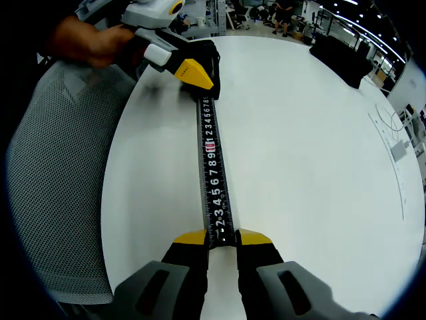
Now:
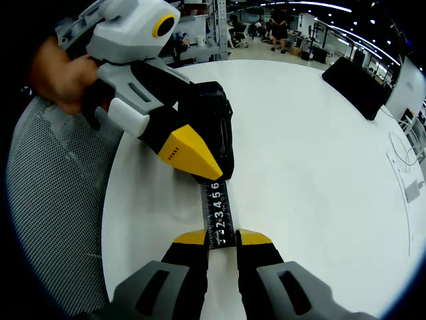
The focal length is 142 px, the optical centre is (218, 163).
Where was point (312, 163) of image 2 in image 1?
[284, 96]
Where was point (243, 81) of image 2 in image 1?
[234, 49]
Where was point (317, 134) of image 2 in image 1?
[291, 82]
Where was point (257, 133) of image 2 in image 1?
[240, 77]
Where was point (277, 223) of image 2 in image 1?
[253, 125]
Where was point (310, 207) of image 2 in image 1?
[281, 120]
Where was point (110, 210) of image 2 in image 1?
[121, 132]
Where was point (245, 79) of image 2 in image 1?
[236, 48]
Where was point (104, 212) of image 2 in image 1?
[115, 135]
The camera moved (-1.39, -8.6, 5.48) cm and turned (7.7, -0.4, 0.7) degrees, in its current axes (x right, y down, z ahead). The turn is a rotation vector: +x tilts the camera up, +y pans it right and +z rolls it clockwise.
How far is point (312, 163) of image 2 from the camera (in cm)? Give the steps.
Match in image 1: (284, 96)
Lens distortion: too large to triangulate
Depth ≈ 15.9 cm
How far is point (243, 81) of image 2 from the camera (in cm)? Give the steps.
Match in image 1: (234, 49)
Lens distortion: too large to triangulate
Depth ≈ 28.5 cm
